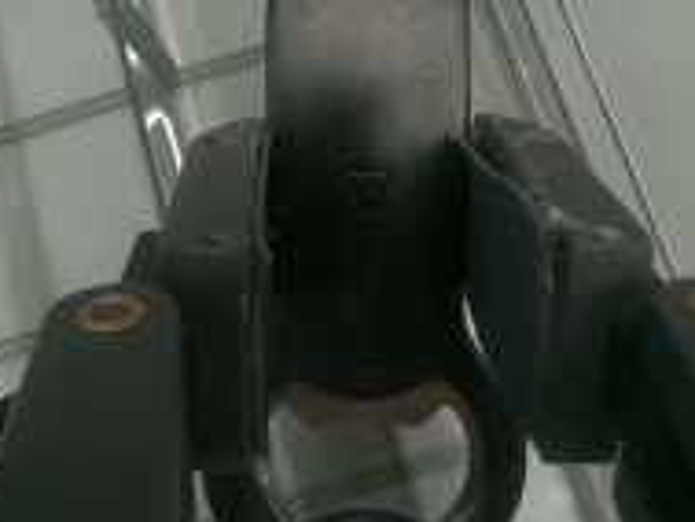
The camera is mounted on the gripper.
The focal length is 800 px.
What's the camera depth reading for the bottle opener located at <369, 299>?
Approximately 9 centimetres.
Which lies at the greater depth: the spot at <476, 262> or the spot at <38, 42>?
The spot at <38, 42>, it's more distant.
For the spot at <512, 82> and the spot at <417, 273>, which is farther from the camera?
The spot at <512, 82> is the more distant one.
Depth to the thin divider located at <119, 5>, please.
19 centimetres.
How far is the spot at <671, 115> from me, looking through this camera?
The depth is 17 centimetres.
